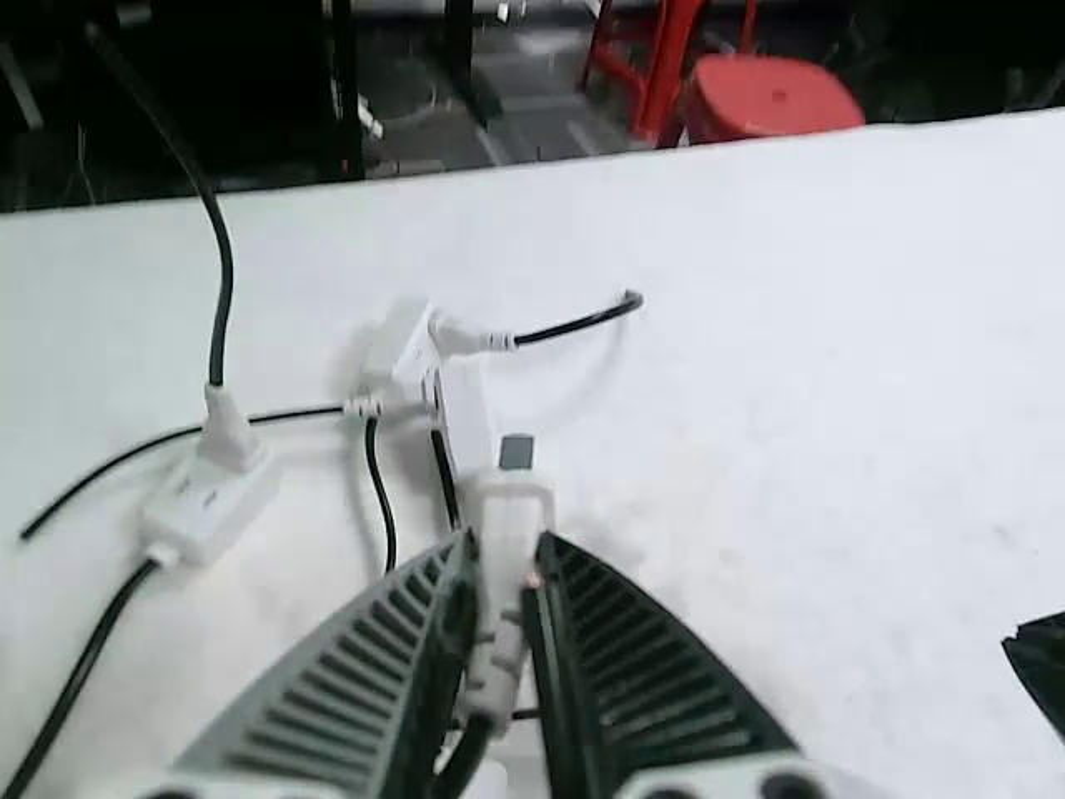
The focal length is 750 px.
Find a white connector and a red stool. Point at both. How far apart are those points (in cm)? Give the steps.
White connector: pixel (223, 481), depth: about 29.6 cm
Red stool: pixel (653, 90), depth: about 177.2 cm
Difference in the image plane: about 86.0 cm
Depth difference = 177.2 - 29.6 = 147.6 cm
Straight-line distance = sqrt(difference in the image plane^2 + depth difference^2) = sqrt(86.0^2 + 147.6^2) = 170.8 cm
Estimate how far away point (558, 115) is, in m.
1.83
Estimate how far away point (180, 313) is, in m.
0.36
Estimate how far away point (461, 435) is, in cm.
30.2
